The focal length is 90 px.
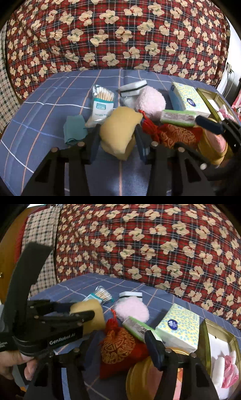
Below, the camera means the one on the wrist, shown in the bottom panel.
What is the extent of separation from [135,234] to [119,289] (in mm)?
275

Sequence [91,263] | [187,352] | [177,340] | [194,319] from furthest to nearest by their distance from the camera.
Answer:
[91,263], [194,319], [177,340], [187,352]

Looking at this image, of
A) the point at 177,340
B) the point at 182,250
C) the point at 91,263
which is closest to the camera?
the point at 177,340

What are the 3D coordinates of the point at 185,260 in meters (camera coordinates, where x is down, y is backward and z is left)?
(-0.200, -0.286, -0.271)

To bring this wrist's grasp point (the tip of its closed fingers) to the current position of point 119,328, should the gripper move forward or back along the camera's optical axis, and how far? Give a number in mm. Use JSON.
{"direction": "forward", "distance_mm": 34}

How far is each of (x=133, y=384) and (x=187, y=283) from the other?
436mm

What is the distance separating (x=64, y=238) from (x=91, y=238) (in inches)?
14.64

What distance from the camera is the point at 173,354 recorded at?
0.066 metres

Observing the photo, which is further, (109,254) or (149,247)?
(109,254)

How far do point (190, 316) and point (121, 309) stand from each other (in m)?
0.168

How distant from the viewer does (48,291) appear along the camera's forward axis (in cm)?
31.4

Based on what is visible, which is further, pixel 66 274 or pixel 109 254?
pixel 66 274

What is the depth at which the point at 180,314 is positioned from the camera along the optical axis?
7.14 inches

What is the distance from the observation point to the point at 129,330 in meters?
0.151

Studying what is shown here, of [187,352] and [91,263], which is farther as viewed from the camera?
[91,263]

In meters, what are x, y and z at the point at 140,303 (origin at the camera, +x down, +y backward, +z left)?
(-0.012, -0.211, -0.042)

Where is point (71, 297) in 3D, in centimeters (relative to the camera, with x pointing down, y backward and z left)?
(-3.8, -29.6, 18.1)

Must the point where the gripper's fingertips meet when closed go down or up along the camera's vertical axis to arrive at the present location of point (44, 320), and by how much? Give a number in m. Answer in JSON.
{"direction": "up", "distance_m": 0.022}

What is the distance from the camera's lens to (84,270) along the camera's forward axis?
62.1 centimetres

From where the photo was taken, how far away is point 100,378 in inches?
4.34

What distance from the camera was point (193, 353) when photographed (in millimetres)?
60

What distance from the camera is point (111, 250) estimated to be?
41.4cm

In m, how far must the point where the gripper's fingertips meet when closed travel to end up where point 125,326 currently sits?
0.036

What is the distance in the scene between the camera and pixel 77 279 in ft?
1.474

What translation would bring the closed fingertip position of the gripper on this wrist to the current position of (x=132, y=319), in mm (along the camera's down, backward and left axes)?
(-15, -33, -18)

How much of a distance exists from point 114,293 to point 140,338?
23.9 centimetres

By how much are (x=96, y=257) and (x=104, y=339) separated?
526 mm
